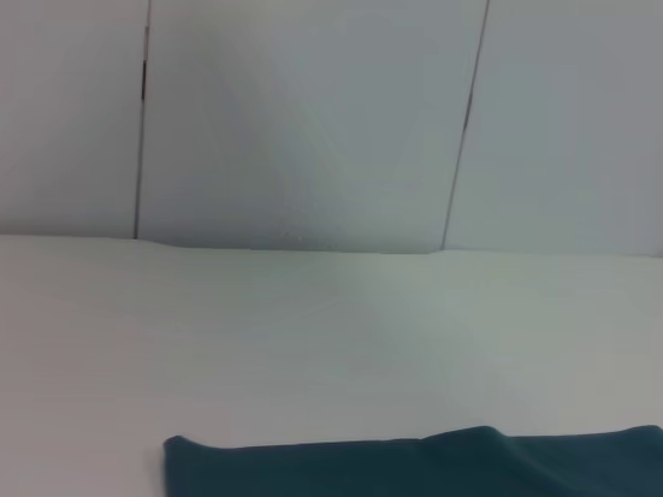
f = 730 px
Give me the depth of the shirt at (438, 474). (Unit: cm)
47.6 cm
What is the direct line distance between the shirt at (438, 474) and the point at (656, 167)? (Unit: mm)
733 mm
